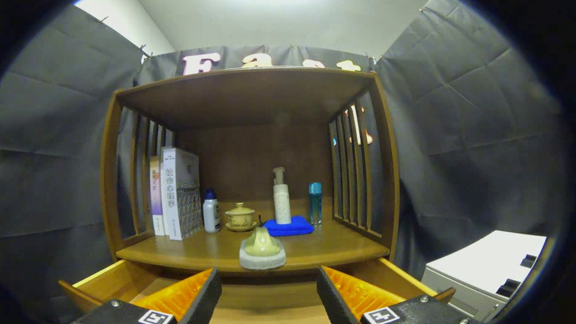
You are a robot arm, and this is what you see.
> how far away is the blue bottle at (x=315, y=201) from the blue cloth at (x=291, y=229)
Best guess: 124 mm.
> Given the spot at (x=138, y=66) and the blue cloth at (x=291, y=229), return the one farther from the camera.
The spot at (x=138, y=66) is further.
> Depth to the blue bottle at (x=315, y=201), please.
Estimated at 546 mm.
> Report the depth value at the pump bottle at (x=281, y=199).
Its depth is about 544 mm.
